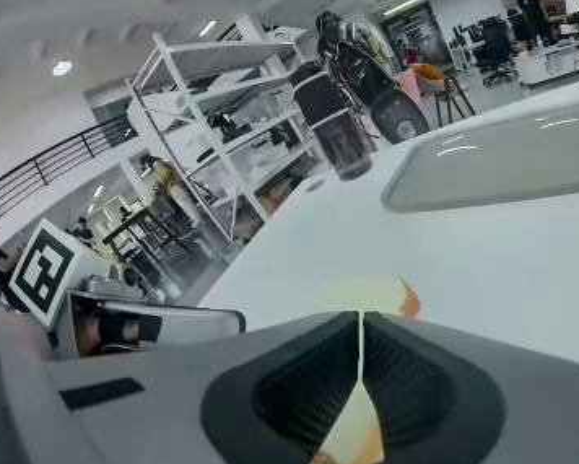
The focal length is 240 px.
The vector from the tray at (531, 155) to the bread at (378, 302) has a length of 0.28 metres.
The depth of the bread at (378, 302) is 0.18 metres.
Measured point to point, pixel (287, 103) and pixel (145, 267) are 2.96 metres apart.
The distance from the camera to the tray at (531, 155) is 0.21 metres.
